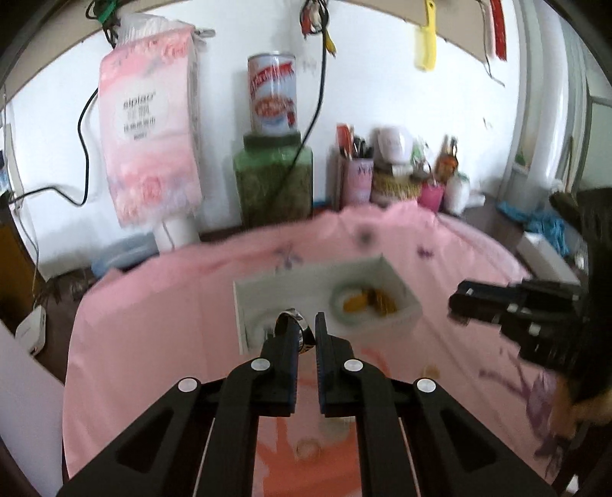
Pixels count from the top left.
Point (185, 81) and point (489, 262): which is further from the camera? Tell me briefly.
Point (489, 262) lies farther out.
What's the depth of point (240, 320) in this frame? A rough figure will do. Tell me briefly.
214 millimeters or so.
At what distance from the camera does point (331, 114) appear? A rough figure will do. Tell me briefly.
Around 360 millimeters.
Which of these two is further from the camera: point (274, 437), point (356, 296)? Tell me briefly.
The more distant is point (356, 296).
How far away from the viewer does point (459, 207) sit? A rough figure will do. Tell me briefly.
Point (459, 207) sits about 469 millimeters away.
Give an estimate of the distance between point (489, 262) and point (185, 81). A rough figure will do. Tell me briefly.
Approximately 541 millimeters.
